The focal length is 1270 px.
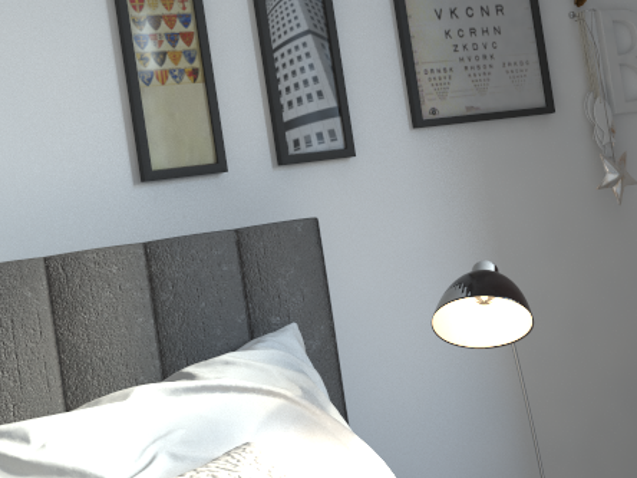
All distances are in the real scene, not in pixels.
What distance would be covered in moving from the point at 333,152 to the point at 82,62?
1.69 feet

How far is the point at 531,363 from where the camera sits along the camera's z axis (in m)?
2.70

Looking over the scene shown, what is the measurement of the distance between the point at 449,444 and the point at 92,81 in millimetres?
1012

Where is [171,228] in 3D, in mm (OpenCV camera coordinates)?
(-267, -19, 2340)

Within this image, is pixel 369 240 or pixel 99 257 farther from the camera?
pixel 369 240

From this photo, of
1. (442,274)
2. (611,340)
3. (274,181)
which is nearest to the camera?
(274,181)

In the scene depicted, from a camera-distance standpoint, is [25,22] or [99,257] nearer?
[99,257]

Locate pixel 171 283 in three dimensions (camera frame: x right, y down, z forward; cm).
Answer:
(-25, 7, 216)

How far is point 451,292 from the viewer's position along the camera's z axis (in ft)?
6.28

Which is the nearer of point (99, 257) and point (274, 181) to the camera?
point (99, 257)

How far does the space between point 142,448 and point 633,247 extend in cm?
137

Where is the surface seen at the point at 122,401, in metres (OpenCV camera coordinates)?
(-0.30, 0.25, 1.98)

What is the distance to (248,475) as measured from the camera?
5.61 feet

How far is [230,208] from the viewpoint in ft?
7.86

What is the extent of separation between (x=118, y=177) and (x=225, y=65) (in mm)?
305

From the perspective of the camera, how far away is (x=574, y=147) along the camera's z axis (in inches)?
110

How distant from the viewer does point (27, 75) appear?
7.33 feet

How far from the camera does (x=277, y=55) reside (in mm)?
2452

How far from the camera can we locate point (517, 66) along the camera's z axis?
272 centimetres

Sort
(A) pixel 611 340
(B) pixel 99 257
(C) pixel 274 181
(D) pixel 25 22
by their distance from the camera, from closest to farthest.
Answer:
1. (B) pixel 99 257
2. (D) pixel 25 22
3. (C) pixel 274 181
4. (A) pixel 611 340

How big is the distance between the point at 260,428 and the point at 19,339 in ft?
1.35

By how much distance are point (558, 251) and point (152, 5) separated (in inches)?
40.6

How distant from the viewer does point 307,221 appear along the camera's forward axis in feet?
7.50
